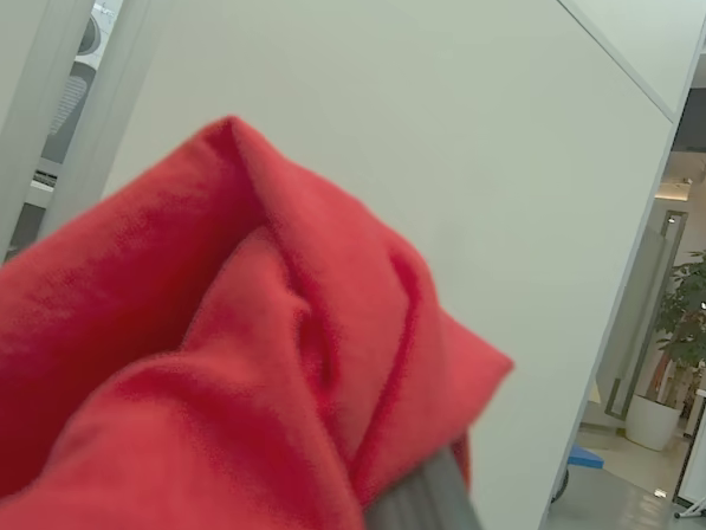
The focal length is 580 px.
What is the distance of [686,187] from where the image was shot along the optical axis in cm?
459.2

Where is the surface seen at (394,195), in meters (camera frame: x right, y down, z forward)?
(0.049, -0.082, 0.697)

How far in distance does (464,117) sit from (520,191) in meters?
0.17

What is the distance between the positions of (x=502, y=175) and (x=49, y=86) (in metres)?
0.59

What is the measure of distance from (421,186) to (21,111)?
1.492 ft

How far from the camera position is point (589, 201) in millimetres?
977

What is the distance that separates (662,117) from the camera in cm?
106.5

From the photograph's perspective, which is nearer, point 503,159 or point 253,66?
point 253,66

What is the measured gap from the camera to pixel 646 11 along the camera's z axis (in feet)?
3.13

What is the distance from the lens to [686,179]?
15.081ft

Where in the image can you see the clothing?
[162, 434]

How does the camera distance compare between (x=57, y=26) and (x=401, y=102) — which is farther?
(x=401, y=102)

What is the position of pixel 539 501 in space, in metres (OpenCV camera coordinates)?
(0.324, 0.411, 1.074)

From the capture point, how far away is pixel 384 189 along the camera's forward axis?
686 millimetres

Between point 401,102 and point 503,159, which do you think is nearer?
point 401,102

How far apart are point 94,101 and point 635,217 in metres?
0.95

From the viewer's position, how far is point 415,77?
675mm

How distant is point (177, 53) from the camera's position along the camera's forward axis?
492 millimetres
